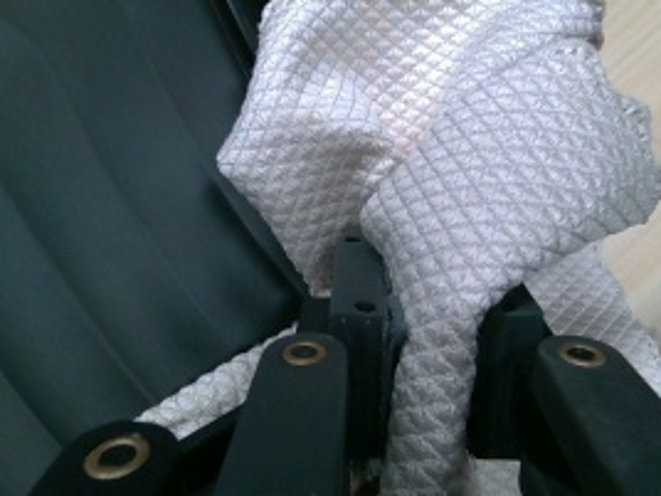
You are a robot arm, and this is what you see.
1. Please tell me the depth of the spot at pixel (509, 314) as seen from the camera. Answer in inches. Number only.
3.0
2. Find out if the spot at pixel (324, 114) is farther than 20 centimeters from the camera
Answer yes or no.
No
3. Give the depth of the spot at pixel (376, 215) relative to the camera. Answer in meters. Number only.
0.092
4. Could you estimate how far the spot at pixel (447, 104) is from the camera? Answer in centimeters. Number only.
8.9
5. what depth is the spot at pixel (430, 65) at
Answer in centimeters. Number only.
9.9
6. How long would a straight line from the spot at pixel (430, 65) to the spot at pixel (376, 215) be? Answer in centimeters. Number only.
3.2
